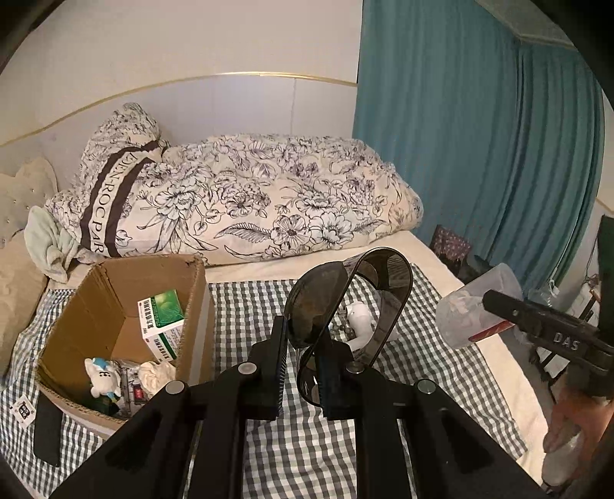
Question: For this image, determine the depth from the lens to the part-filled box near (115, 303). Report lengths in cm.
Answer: 36.8

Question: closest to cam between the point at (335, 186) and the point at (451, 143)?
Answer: point at (335, 186)

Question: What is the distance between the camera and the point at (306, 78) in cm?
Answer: 93.1

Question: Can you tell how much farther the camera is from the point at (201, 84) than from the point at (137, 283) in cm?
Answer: 50.1

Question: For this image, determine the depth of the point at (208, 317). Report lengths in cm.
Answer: 35.0

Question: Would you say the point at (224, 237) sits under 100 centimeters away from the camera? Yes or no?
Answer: Yes

